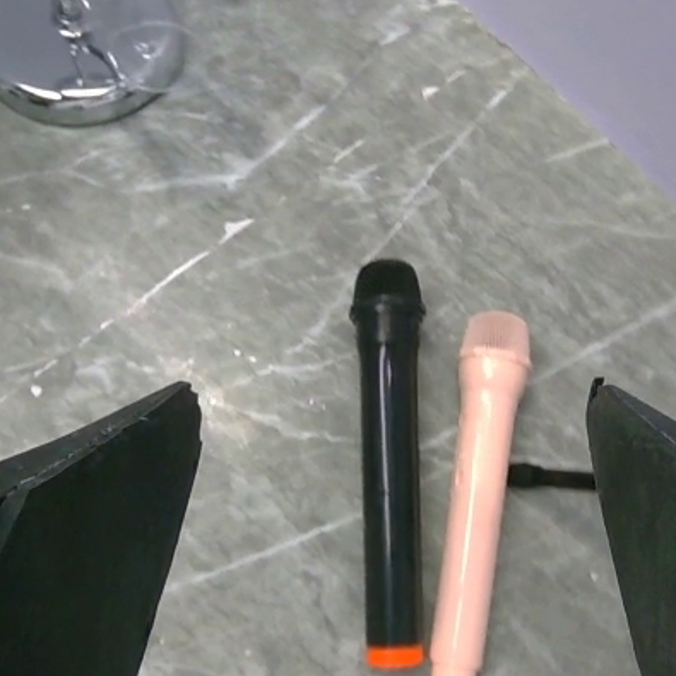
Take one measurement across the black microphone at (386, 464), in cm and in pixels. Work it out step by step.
Real span ≈ 23.9 cm
Endpoints: (386, 260), (386, 668)
Apparent span = 668 - 260 = 408 px
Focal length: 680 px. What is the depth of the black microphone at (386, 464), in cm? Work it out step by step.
Distance from the camera = focal length * real span / apparent span = 680 * 23.9 / 408 = 39.8 cm
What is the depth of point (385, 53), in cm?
54.8
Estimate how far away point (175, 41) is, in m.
0.502
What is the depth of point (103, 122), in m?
0.478
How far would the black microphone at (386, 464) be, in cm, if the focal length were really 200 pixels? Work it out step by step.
Distance from the camera = focal length * real span / apparent span = 200 * 23.9 / 408 = 11.7 cm
